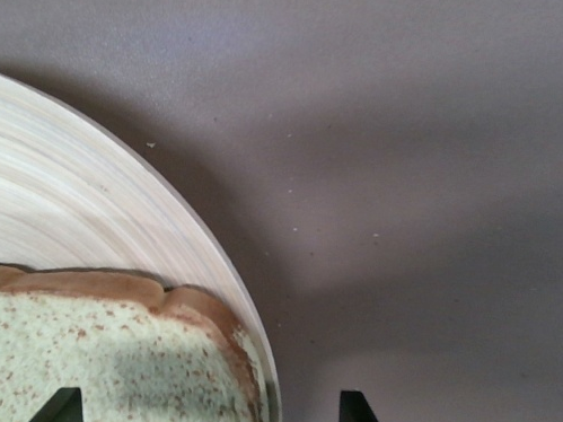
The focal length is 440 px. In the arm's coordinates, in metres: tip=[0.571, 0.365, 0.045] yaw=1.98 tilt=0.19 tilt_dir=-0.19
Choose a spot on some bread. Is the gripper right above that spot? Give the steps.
Bread: pixel (158, 362)
Where the gripper would land: (214, 400)
Gap right in the picture ≈ -0.021 m
Gap up in the picture ≈ 0.015 m
Picture right, in the arm's axes = (cos(yaw), sin(yaw)) = (cos(1.98), sin(1.98)) = (-0.398, 0.917)
Picture up, in the arm's axes = (-sin(yaw), cos(yaw)) = (-0.917, -0.398)
Move = gap right * picture right + gap up * picture up = -0.021 * (-0.398, 0.917) + 0.015 * (-0.917, -0.398) = (-0.005, -0.025) m
Target = tip + move = (0.571, 0.365) + (-0.005, -0.025) = (0.566, 0.340) m
Distance to move = sqrt((-0.005)^2 + (-0.025)^2) = 0.025 m
Lined up (within 0.02 m)? 0.025 >= 0.02, so no
